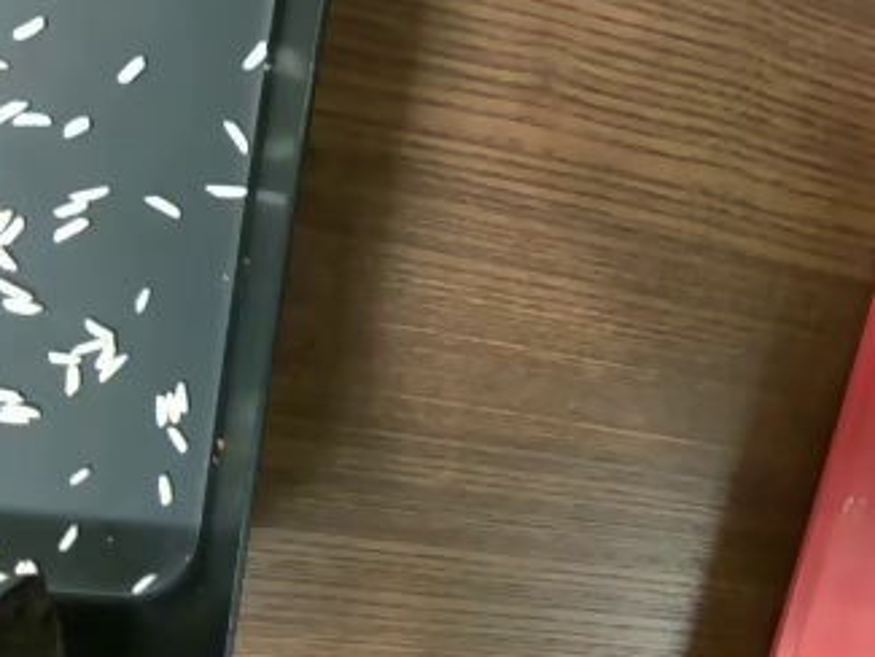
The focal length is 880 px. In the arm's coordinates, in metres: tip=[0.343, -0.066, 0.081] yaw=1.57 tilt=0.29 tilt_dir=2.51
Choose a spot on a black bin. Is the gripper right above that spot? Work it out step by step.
Black bin: at (257, 367)
Where the gripper would land: (408, 377)
Gap right in the picture ≈ -0.029 m
Gap up in the picture ≈ 0.009 m
Picture right, in the arm's axes = (cos(yaw), sin(yaw)) = (cos(1.57), sin(1.57)) = (0.001, 1.000)
Picture up, in the arm's axes = (-sin(yaw), cos(yaw)) = (-1.000, 0.001)
Move = gap right × picture right + gap up × picture up = -0.029 × (0.001, 1.000) + 0.009 × (-1.000, 0.001) = (-0.009, -0.029) m
Goal = tip + move = (0.343, -0.066) + (-0.009, -0.029) = (0.334, -0.095) m
Length of the move = √((-0.009)² + (-0.029)²) = 0.030 m
Lined up (within 0.02 m)? 0.030 ≥ 0.02, so no
